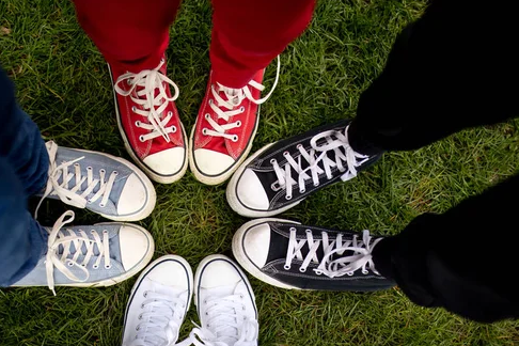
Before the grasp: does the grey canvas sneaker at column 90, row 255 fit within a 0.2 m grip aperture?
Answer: yes
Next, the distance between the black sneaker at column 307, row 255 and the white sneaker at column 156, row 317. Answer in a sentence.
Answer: In the real scene, the black sneaker at column 307, row 255 and the white sneaker at column 156, row 317 are separated by 0.24 m, point to point.
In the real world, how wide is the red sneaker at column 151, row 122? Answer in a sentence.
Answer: The physical width of the red sneaker at column 151, row 122 comes out to 0.09 m.
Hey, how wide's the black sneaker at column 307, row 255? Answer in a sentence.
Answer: The true width of the black sneaker at column 307, row 255 is 0.09 m.
